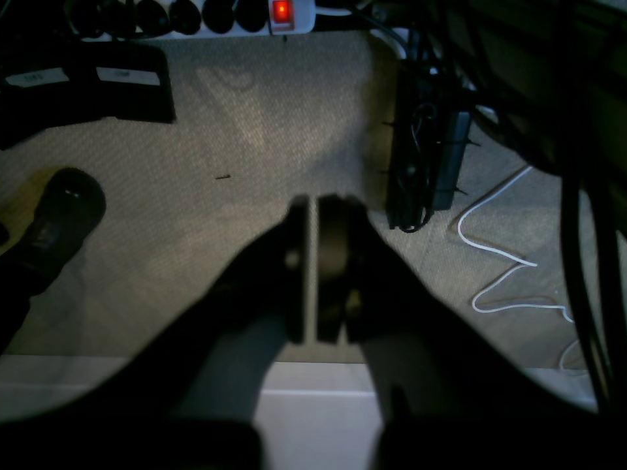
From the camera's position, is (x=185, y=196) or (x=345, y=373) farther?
(x=345, y=373)

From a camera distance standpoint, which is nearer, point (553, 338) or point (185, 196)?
point (185, 196)

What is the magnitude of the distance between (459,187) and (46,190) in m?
0.801

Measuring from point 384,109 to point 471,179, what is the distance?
240 millimetres

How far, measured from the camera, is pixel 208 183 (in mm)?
701

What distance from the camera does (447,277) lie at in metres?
0.876

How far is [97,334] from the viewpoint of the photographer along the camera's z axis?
1.060 meters

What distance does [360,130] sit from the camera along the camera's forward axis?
62.2 centimetres

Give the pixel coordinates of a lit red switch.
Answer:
(283, 12)

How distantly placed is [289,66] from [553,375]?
1.289 meters

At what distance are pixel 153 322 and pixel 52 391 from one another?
0.368 meters

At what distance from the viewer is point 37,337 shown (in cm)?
108.3

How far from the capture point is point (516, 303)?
95.0 centimetres

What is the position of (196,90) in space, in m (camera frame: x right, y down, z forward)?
(-0.191, -0.236, 0.587)

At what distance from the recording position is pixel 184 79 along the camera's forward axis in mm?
576

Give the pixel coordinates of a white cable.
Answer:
[511,256]

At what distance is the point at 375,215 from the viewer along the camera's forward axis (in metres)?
0.743

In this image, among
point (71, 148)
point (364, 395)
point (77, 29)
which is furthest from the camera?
point (364, 395)

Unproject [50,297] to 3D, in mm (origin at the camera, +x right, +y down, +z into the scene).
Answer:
(-698, 168, 954)
